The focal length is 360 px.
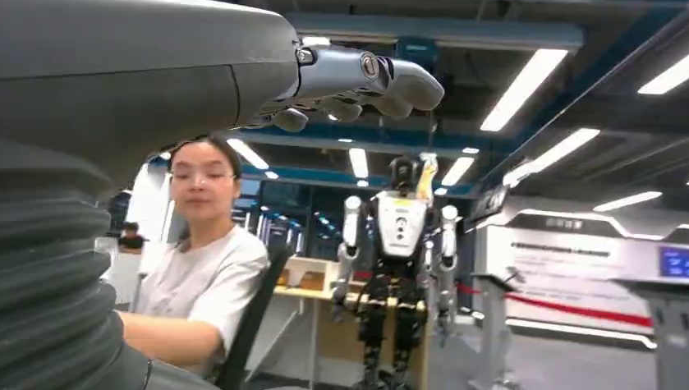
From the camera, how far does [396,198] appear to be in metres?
2.117

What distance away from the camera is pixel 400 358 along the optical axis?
6.793 feet

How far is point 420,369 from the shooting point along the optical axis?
2322 mm

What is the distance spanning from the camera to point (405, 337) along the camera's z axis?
2.031m

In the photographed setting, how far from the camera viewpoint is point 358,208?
2.112 m
